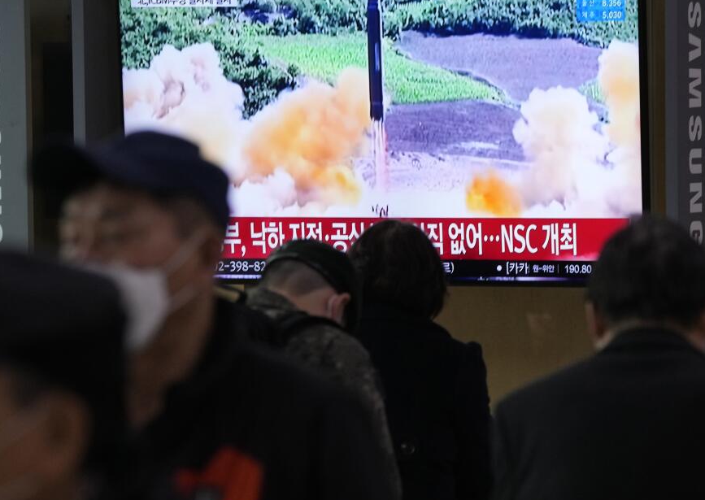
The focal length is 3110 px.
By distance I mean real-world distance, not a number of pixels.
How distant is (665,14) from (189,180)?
6659 mm

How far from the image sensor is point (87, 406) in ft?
8.84

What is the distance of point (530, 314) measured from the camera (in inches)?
460

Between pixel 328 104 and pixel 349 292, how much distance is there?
442 cm

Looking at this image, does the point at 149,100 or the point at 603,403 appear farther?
the point at 149,100

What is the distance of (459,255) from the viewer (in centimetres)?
1074

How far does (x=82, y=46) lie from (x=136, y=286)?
23.8 ft

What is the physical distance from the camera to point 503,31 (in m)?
10.5

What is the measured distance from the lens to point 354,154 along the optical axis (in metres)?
10.7

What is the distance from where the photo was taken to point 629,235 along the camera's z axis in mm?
5018

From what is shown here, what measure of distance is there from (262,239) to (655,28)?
1.57 m

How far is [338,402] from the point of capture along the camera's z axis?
145 inches

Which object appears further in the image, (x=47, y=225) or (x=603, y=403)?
(x=47, y=225)

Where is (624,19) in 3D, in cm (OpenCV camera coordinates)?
(91, -77, 1037)

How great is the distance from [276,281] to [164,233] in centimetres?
254

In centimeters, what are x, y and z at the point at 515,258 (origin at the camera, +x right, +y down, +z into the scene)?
(56, 3, 1068)

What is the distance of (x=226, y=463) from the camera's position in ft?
11.8

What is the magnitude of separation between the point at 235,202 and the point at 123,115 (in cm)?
52

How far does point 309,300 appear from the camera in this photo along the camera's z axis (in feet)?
20.8

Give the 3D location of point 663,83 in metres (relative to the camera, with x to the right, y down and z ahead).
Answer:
(1.10, -0.59, 11.04)

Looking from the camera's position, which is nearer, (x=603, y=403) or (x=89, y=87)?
(x=603, y=403)
